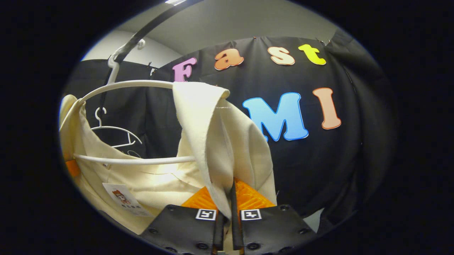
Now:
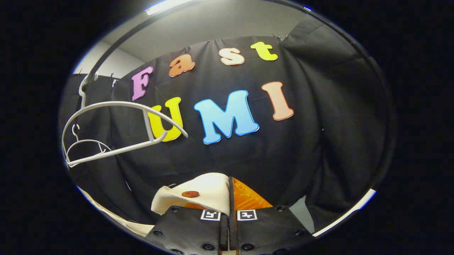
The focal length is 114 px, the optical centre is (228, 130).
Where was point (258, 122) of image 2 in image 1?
[307, 128]
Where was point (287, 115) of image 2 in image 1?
[334, 125]
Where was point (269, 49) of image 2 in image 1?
[317, 53]
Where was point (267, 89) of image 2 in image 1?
[319, 94]
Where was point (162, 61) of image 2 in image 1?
[206, 53]
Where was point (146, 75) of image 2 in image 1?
[189, 66]
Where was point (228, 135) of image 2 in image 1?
[276, 139]
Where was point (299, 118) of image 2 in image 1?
[344, 129]
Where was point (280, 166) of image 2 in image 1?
[317, 177]
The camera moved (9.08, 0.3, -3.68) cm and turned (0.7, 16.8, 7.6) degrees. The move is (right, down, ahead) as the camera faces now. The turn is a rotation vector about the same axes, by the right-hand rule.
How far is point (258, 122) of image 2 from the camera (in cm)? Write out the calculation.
In image 1: (307, 128)
Lens distortion: too large to triangulate
Depth by eye ≈ 67.9 cm
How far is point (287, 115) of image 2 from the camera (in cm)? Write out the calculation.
In image 1: (334, 125)
Lens distortion: too large to triangulate
Depth by eye ≈ 67.4 cm
